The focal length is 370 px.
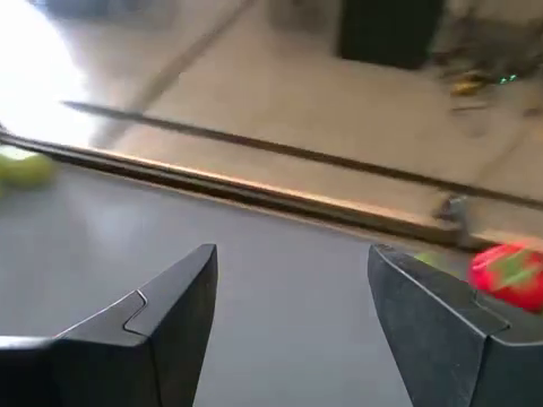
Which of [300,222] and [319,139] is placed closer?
[300,222]

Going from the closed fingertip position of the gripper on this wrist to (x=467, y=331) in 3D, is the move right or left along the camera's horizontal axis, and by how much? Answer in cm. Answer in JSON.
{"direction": "right", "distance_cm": 2.4}

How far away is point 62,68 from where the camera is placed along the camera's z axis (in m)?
2.548

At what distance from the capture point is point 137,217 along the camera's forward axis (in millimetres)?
466

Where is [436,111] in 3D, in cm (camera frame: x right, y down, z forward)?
(104.1, -58.3, 231.0)

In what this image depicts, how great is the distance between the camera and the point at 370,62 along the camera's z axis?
105.44 inches

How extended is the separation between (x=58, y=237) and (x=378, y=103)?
2.247m

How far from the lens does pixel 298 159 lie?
6.421 ft

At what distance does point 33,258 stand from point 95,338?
1.457 ft

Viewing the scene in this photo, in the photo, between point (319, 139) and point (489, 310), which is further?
point (319, 139)

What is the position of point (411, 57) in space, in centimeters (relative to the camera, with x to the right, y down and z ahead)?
(98.4, -103.2, 257.1)

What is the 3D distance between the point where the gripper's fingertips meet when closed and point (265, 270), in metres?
0.316

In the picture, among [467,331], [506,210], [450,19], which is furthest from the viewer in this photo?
[450,19]

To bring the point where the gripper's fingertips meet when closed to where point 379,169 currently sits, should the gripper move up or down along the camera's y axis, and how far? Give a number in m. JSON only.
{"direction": "up", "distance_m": 0.201}

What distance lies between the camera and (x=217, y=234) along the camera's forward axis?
45.1 cm

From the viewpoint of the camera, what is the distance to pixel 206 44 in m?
2.858

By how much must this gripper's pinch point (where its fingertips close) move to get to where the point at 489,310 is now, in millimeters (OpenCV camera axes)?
(29, 1, -43)

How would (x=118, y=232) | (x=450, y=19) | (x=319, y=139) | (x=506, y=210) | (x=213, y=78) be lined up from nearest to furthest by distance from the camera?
(x=118, y=232) → (x=506, y=210) → (x=319, y=139) → (x=213, y=78) → (x=450, y=19)

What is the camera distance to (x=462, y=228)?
1.441 ft

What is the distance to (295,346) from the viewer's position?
363 mm

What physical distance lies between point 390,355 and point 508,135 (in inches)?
89.82

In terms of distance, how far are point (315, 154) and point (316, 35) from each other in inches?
58.99

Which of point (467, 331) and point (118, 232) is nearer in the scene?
point (467, 331)

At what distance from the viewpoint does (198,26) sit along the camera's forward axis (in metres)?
3.059

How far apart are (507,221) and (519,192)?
24.3 centimetres

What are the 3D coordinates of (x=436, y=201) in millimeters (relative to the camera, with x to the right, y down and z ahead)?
(796, -8, 1769)

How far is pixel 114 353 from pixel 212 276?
0.150 feet
